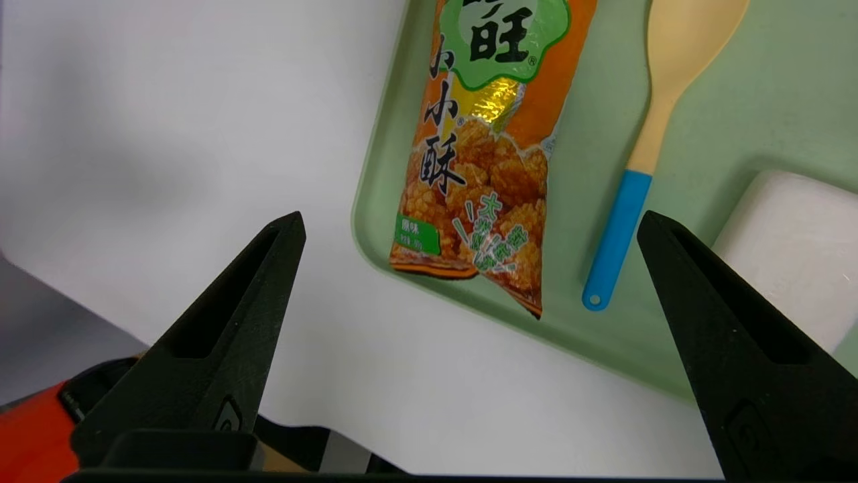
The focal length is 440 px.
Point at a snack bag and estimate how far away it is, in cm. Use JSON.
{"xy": [480, 167], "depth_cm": 21.1}
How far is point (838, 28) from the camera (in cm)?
19.7
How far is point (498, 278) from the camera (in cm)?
22.3
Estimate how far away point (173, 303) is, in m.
0.384
